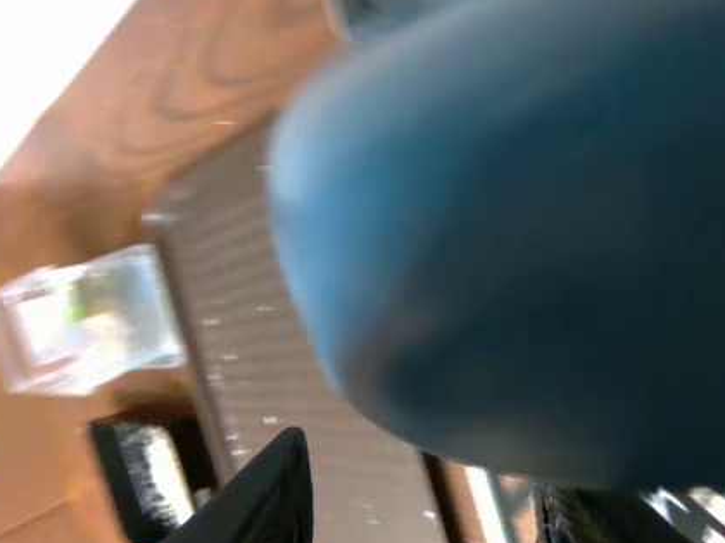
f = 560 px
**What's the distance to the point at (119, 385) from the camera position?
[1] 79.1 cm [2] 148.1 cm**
1

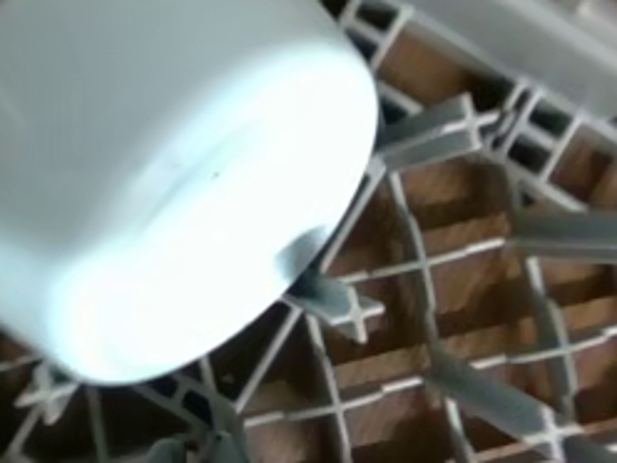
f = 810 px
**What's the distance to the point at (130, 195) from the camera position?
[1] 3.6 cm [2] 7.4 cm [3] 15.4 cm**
3

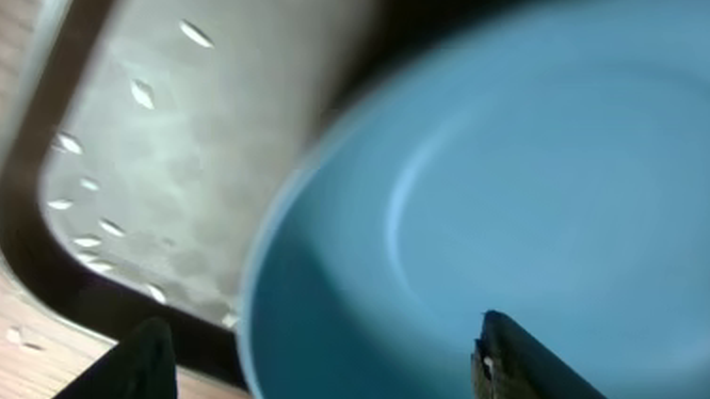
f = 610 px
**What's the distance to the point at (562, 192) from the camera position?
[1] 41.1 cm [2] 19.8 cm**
2

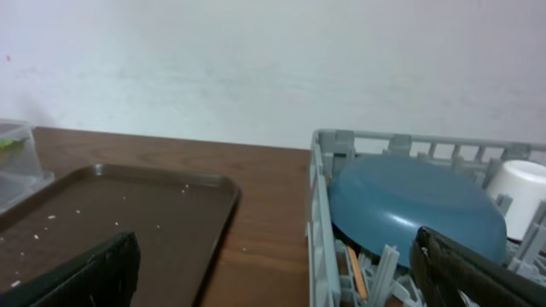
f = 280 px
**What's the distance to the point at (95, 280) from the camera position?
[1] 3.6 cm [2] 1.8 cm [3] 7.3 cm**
3

